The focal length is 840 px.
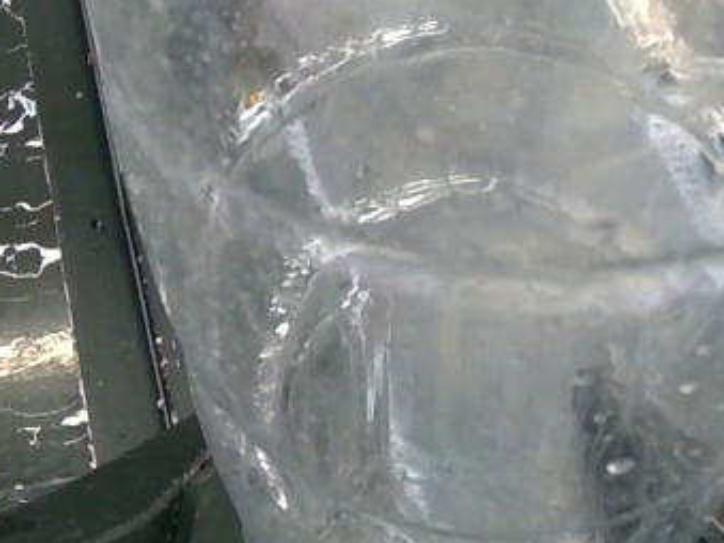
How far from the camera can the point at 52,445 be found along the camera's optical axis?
1.502ft

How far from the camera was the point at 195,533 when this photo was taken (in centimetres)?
8.1

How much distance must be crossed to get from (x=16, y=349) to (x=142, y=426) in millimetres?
80

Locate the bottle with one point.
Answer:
(498, 293)

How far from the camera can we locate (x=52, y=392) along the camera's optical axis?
0.47 metres

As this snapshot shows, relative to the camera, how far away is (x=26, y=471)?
0.45 meters

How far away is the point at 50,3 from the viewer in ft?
2.06

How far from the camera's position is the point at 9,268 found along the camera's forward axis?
1.657 ft

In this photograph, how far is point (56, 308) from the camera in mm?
500

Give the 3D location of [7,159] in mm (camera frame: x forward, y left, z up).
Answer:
(543, 218, 70)

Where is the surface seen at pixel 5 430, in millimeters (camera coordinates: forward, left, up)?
(455, 185, -83)

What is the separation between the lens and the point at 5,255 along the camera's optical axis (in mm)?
509
